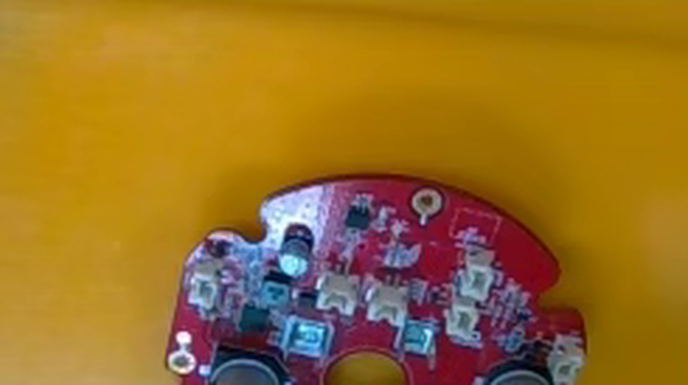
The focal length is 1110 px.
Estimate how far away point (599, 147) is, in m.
0.244
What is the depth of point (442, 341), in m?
0.247
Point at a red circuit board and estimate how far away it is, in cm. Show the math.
Pixel: (405, 262)
Endpoints: (169, 338), (582, 338)
Size in the image = 582 - 169 = 413 px
Real size ≈ 9.3 cm
Distance = focal length * real size / size in the image = 1110 * 9.3 / 413 = 25.0 cm
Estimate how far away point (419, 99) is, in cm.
23.7
